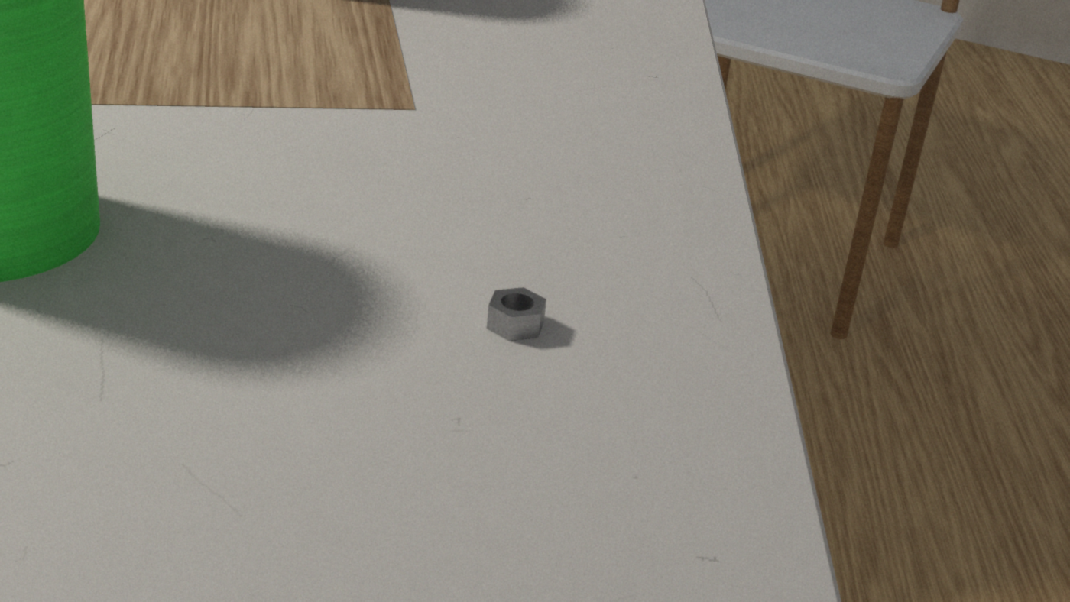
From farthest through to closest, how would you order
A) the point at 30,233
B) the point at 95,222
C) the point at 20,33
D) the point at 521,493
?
the point at 95,222 → the point at 30,233 → the point at 20,33 → the point at 521,493

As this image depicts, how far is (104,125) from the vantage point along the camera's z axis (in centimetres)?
63.7

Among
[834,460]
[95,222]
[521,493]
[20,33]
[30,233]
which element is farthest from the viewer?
[834,460]

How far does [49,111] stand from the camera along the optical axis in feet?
1.64

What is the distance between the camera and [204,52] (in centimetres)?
71.9

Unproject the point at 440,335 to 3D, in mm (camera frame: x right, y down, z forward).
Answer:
(-34, 12, 513)

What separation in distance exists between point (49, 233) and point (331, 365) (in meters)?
0.12

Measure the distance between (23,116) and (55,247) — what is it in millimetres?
55

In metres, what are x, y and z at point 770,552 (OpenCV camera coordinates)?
(0.070, 0.075, 0.426)

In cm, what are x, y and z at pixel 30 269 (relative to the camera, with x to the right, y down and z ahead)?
(-18.4, -1.2, 52.1)

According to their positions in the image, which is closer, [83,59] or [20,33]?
[20,33]

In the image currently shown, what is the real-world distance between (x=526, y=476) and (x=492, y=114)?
279 mm

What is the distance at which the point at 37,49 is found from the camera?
19.13 inches

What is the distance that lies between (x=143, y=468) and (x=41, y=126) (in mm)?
140

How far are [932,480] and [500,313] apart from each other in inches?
66.11

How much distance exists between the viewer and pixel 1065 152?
124.24 inches

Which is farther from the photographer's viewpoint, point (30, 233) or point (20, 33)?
point (30, 233)

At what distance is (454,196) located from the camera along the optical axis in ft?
1.99

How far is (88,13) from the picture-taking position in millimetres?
750

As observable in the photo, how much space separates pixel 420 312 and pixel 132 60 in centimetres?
26.5

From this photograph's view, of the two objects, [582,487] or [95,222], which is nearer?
[582,487]

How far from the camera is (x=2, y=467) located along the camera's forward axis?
0.43 metres

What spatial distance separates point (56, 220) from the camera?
52.1 cm
